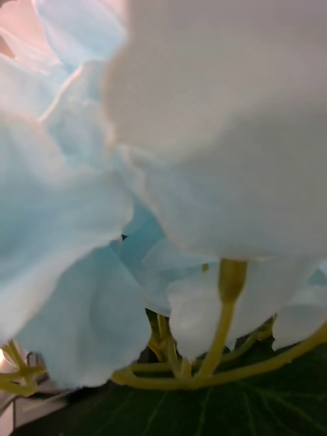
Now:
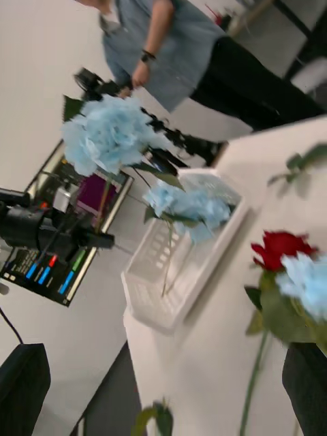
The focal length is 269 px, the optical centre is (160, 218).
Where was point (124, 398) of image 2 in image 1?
out of view
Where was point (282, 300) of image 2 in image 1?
out of view
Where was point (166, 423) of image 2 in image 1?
out of view
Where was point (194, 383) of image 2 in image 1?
out of view
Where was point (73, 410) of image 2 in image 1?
out of view
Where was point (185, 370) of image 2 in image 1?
out of view
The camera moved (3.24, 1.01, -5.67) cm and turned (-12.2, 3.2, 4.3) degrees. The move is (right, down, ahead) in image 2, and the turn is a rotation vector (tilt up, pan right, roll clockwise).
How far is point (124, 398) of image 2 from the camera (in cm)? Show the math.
Same point in image 1: out of view, so can't triangulate
Estimated depth: about 215.6 cm
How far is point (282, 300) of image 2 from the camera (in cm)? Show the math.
Same point in image 1: out of view, so can't triangulate
Estimated depth: about 36.1 cm
